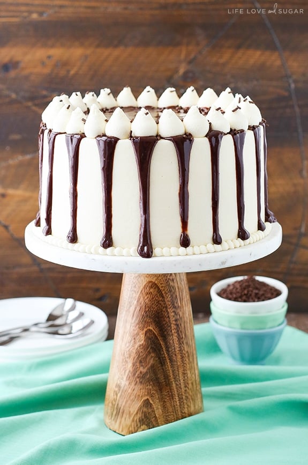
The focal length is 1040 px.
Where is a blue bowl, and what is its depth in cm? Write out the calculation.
Location: (247, 342)
Endpoints: (216, 340), (277, 344)
Size in the image = √((277 - 216)² + (344 - 340)²) = 61 px
Actual size ≈ 7.4 cm
Depth = focal length · actual size / size in the image = 1040 · 7.4 / 61 = 126.2 cm
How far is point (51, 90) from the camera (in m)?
1.382
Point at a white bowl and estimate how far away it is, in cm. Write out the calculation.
Location: (249, 305)
Endpoints: (210, 297), (286, 297)
Size in the image = 286 - 210 = 76 px
Actual size ≈ 9.1 cm
Depth = focal length · actual size / size in the image = 1040 · 9.1 / 76 = 124.5 cm
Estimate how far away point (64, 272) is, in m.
1.450
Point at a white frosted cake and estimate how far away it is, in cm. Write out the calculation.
Location: (152, 173)
Endpoints: (39, 173), (264, 173)
Size in the image = 264 - 39 = 225 px
Actual size ≈ 21.9 cm
Depth = focal length · actual size / size in the image = 1040 · 21.9 / 225 = 101.2 cm
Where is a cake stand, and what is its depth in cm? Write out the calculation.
Location: (153, 329)
Endpoints: (149, 428), (155, 258)
Size in the image = √((155 - 149)² + (428 - 258)²) = 170 px
Actual size ≈ 17.9 cm
Depth = focal length · actual size / size in the image = 1040 · 17.9 / 170 = 109.5 cm
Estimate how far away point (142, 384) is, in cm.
110.1
